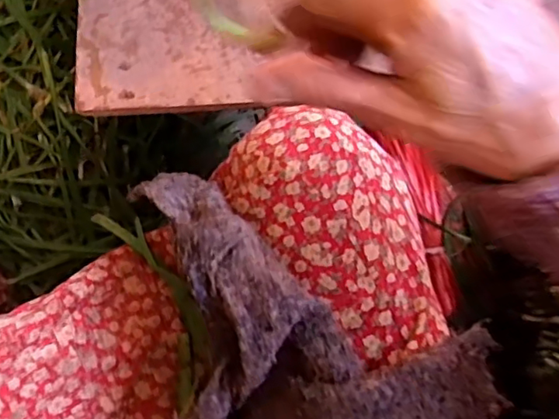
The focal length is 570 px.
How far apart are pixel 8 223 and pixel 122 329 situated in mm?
318

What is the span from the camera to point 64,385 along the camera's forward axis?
385 millimetres

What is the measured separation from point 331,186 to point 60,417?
0.23m

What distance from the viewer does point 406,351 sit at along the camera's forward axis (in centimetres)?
37.3

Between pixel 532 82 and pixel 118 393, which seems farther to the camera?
pixel 118 393

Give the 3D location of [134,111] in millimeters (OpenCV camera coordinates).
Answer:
(-105, -71, 399)

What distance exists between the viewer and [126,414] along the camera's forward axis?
1.397ft

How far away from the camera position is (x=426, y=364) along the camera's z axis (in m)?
0.36

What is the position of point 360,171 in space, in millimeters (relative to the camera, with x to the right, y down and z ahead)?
(50, -27, 384)

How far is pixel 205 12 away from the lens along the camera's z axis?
0.42 meters

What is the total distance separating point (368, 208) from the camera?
38.2cm

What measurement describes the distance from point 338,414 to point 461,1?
0.731 feet

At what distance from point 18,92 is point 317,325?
468 millimetres

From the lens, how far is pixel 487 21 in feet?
0.67

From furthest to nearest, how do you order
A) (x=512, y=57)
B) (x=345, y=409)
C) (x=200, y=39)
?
(x=200, y=39) → (x=345, y=409) → (x=512, y=57)

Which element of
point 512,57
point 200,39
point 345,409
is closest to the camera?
point 512,57

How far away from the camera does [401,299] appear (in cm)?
38.2

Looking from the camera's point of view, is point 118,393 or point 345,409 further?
point 118,393

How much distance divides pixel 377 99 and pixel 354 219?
0.531ft

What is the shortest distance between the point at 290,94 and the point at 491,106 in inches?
2.73

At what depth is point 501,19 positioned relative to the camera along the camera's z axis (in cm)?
20.7

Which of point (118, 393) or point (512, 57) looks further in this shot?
point (118, 393)

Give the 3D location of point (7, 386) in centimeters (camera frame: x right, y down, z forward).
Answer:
(-16.6, 10.6, 34.6)
